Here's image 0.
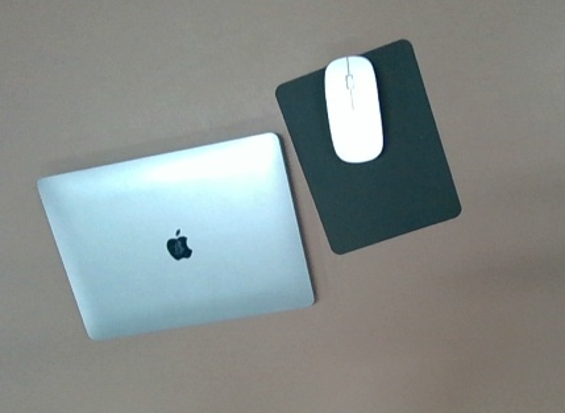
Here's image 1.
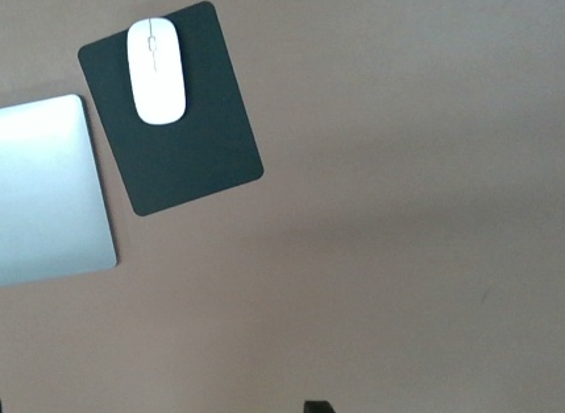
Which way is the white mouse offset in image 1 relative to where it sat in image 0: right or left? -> left
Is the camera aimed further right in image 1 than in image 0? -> yes
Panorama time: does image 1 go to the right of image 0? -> yes
